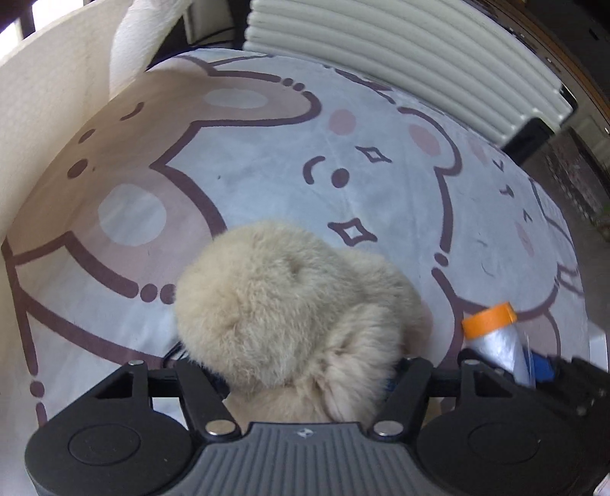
1. For this image, determine the depth of the point at column 460, row 194.
About 0.266m from the camera.
2. Which object lies further away from the lens, the point at column 349, row 330 or the point at column 498, row 233?
The point at column 498, row 233 is the farther one.
3. In this image, is the point at column 391, row 135 over 0.5m away from the camera?
no
